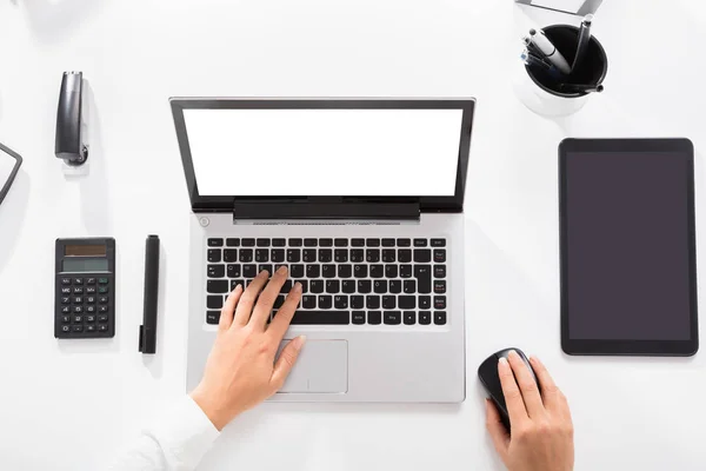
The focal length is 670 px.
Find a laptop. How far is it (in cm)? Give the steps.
Location: (335, 234)
Edge pixels: (220, 98), (458, 402)
Size in pixels = sqrt((458 - 220)**2 + (402 - 98)**2) = 386 px
Physical size ~ 45.2 cm
Distance = focal length * physical size / size in pixels = 670 * 45.2 / 386 = 78.5 cm
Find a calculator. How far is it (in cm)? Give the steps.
Location: (85, 289)
Edge pixels: (84, 337), (87, 238)
Size in pixels = sqrt((87 - 84)**2 + (337 - 238)**2) = 99 px
Physical size ~ 11.9 cm
Distance = focal length * physical size / size in pixels = 670 * 11.9 / 99 = 80.5 cm
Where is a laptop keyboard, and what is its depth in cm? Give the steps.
Location: (338, 278)
Edge pixels: (208, 269), (444, 285)
Size in pixels = sqrt((444 - 208)**2 + (285 - 269)**2) = 237 px
Physical size ~ 27.9 cm
Distance = focal length * physical size / size in pixels = 670 * 27.9 / 237 = 78.9 cm
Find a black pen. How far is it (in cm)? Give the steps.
Location: (150, 296)
Edge pixels: (147, 352), (153, 236)
Size in pixels = sqrt((153 - 147)**2 + (352 - 236)**2) = 116 px
Physical size ~ 14.0 cm
Distance = focal length * physical size / size in pixels = 670 * 14.0 / 116 = 80.9 cm
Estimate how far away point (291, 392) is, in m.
0.79
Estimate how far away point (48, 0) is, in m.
0.85
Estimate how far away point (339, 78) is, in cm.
83.0
